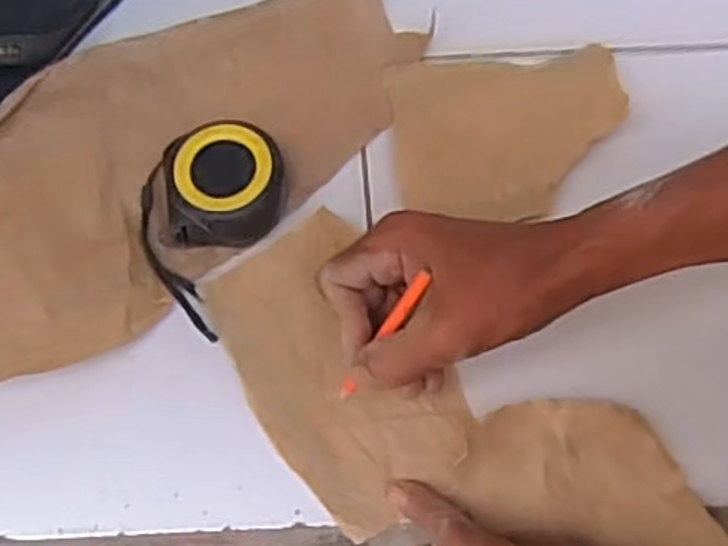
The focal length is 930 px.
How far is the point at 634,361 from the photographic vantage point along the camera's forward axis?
0.559 meters

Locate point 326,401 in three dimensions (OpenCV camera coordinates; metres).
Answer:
(-0.022, 0.073, 0.528)

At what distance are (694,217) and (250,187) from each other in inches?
9.32

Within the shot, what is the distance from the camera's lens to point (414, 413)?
1.741 ft

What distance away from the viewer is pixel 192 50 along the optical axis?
0.598 metres

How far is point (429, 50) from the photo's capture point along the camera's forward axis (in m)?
0.630

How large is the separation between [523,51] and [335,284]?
24.5 centimetres

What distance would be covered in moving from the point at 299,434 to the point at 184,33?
0.889 feet

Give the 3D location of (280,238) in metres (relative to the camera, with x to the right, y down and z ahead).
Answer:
(-0.051, -0.020, 0.552)

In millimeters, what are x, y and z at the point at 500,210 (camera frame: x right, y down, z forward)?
(82, -38, 581)

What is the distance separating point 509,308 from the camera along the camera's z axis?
0.463 m

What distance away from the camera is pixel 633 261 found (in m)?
0.462

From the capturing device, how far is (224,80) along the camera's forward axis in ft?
1.953

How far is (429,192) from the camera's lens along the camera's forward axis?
1.909ft

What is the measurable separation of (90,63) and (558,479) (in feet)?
1.221

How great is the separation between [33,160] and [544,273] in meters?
0.299

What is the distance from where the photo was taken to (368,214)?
0.575 m

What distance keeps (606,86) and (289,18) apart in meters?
0.206
